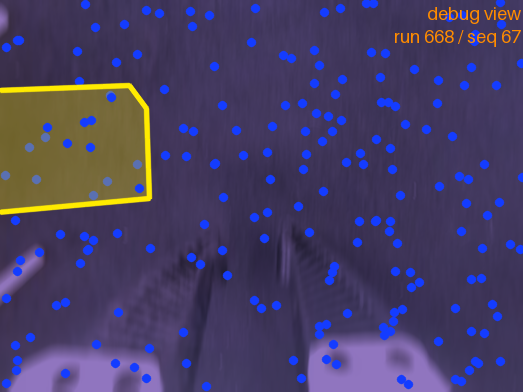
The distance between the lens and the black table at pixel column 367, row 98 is 5.6 inches.
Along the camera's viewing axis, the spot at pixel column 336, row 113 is 5.6 inches out.
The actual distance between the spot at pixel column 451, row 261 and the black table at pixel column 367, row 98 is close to 2.8 inches.
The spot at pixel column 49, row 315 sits 5.2 inches from the camera.
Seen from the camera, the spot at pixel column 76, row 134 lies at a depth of 5.2 inches.
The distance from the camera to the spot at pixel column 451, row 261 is 5.8 inches.
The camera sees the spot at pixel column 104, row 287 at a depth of 5.3 inches.
